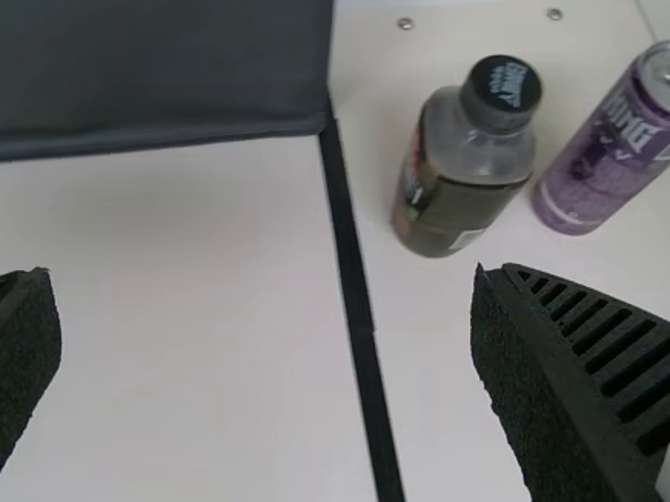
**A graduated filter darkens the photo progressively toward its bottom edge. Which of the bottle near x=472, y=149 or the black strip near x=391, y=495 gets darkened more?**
The black strip

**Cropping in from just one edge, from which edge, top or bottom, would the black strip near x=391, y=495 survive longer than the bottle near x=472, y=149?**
Top

